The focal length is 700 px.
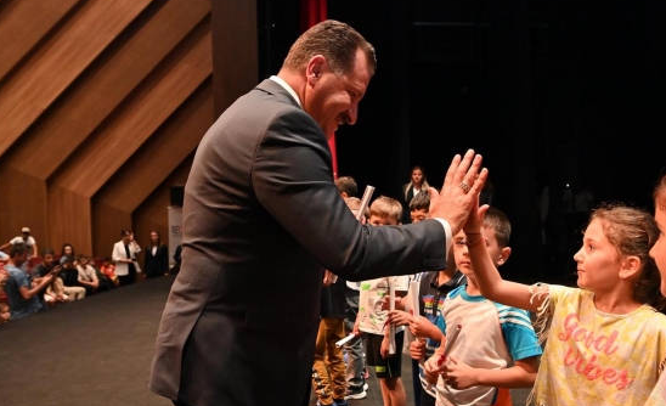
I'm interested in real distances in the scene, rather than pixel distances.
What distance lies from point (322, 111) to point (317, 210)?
31cm

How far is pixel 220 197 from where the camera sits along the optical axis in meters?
1.31

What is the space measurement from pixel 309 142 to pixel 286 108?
0.08 metres

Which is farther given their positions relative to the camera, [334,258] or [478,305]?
[478,305]

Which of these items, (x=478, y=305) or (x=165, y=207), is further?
(x=165, y=207)

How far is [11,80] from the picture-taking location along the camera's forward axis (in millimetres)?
11059

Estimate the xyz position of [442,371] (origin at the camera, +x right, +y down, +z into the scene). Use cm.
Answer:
(25, 38, 156)

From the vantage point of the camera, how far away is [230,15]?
24.8 feet

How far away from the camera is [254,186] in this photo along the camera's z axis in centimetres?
126

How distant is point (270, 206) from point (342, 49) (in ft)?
1.27

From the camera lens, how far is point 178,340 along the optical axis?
1329mm

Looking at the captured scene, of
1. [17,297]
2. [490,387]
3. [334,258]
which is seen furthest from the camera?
[17,297]

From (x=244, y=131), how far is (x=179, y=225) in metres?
10.1

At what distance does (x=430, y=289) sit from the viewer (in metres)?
2.63

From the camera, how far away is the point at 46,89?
11.1 meters

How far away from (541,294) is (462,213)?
387 mm

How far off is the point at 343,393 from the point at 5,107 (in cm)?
940

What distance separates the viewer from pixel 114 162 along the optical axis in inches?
458

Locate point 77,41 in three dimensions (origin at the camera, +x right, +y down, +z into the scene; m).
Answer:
(-4.09, -2.57, 11.18)

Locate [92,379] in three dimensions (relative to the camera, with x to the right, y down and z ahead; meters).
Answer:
(-1.51, 1.11, 4.37)

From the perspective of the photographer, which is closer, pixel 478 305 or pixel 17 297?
pixel 478 305

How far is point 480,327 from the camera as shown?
188 cm

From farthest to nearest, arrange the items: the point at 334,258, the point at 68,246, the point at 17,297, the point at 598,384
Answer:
1. the point at 68,246
2. the point at 17,297
3. the point at 598,384
4. the point at 334,258
